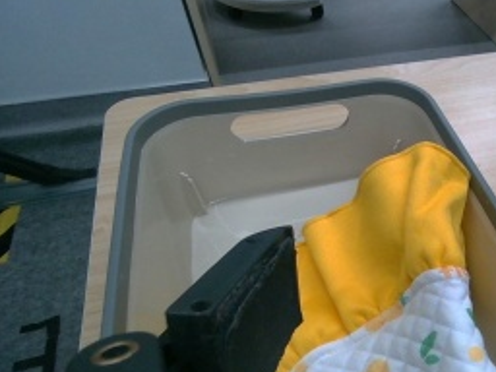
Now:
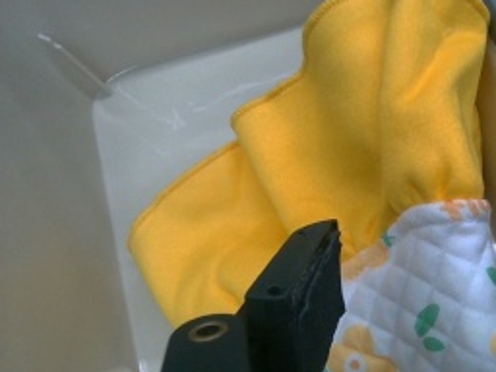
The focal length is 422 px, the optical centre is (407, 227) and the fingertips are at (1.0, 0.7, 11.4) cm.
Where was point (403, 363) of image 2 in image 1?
out of view
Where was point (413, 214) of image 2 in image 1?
[422, 276]
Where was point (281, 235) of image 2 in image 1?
[327, 304]
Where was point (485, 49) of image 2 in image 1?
[467, 193]
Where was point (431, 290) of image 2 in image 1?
[432, 323]
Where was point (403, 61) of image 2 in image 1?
[421, 192]
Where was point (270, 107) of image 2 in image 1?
[330, 221]
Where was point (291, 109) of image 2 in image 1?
[343, 223]
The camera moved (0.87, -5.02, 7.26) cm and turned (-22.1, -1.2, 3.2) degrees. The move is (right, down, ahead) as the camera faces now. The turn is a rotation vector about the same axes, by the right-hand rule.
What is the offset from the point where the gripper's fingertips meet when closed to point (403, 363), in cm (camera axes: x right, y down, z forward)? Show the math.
Same point in image 1: out of view, so can't triangulate
Depth ~ 13.4 cm
Right of the camera = (x - centre x) * depth / focal length = (403 - 407) * 13.4 / 422 = -0.1 cm
Down from the camera = (y - centre y) * depth / focal length = (363 - 227) * 13.4 / 422 = 4.3 cm
From the fingertips = (right, down, depth) - fingertips = (-0.1, 4.3, 13.4) - (1.0, 0.7, 11.4) = (-1.1, 3.6, 2.0) cm
If I closed now, would that point be between the fingertips? no
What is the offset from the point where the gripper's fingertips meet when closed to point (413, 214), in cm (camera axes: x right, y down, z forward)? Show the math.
Same point in image 1: (422, 276)
Lens distortion: small
Without the rotation = (422, 276) rotated by (22.1, 1.2, -3.2) degrees = (430, 109)
Disparity in y = 109 - 214 = -105 px
Pixels from centre = 109 - 227 = -118 px
Depth = (focal length * move down - pixels from centre * move ahead) / disparity = (422 * (-5.02) - (-118) * 7.26) / (-105) = (-2118.44 - (-856.68)) / (-105) = -1261.76 / (-105) = 12.0 cm
Right of the camera = (x - centre x) * depth / focal length = (413 - 407) * 12.0 / 422 = 0.2 cm
Down from the camera = (y - centre y) * depth / focal length = (214 - 227) * 12.0 / 422 = -0.4 cm
From the fingertips = (right, down, depth) - fingertips = (0.2, -0.4, 12.0) - (1.0, 0.7, 11.4) = (-0.8, -1.1, 0.6) cm
If I closed now, would that point be between the fingertips? maybe
